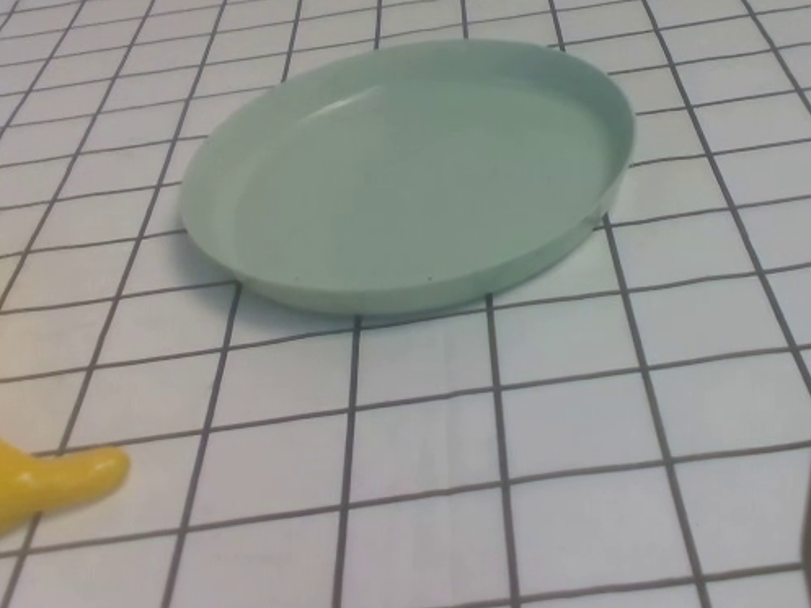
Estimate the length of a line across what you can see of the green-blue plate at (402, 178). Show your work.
True size ≈ 18.6 cm
Edge pixels: (179, 215), (634, 147)
Apparent size = √((634 − 179)² + (215 − 147)²) = 460 px
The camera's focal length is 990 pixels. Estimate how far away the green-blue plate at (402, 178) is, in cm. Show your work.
Depth = focal length × true size ÷ apparent size = 990 × 18.6 ÷ 460 = 40.0 cm
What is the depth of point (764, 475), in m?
0.297
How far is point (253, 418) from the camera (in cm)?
33.9
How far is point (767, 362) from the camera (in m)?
0.331
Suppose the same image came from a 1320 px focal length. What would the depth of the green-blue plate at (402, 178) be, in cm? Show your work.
Depth = focal length × true size ÷ apparent size = 1320 × 18.6 ÷ 460 = 53.4 cm
